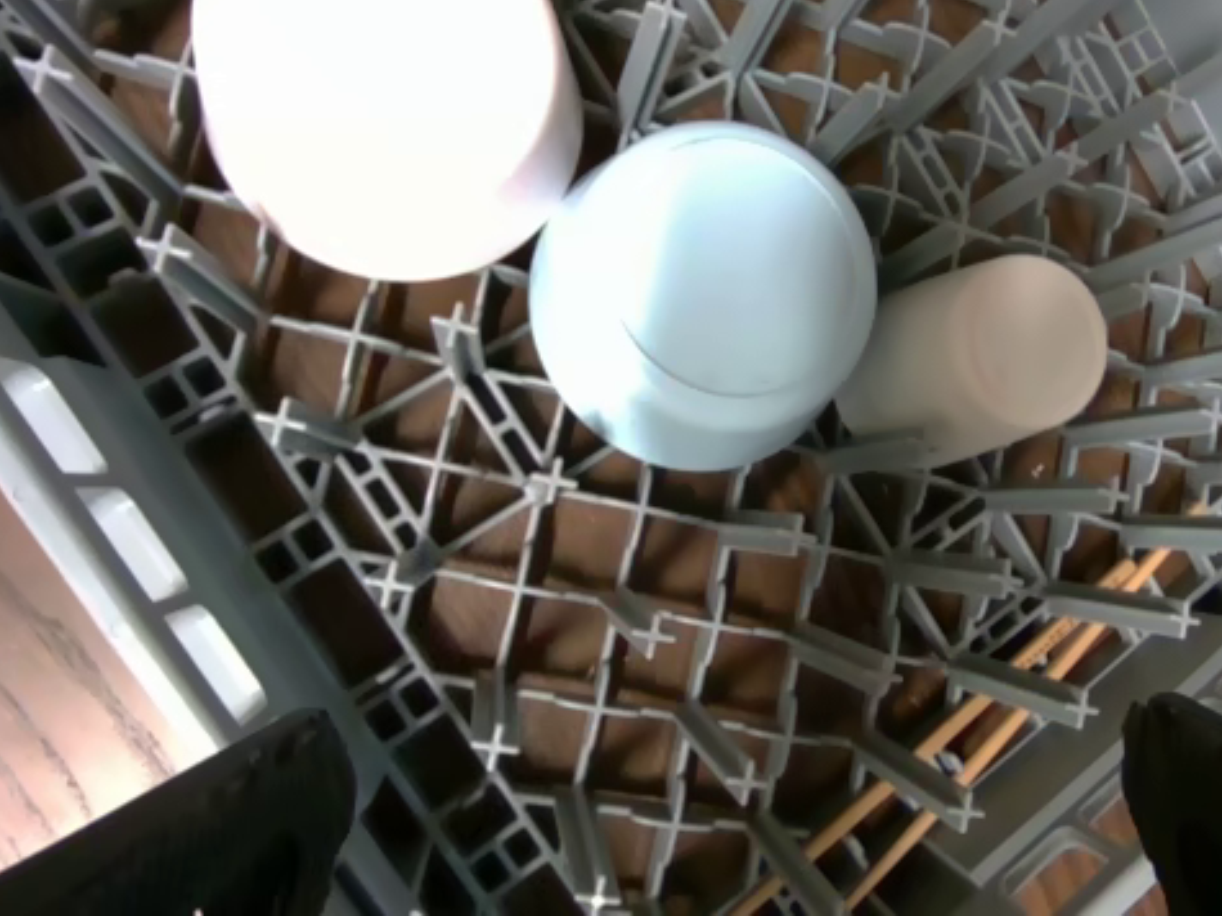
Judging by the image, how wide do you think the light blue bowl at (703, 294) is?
Approx. 100 millimeters
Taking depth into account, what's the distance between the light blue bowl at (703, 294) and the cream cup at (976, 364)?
Approx. 89 millimeters
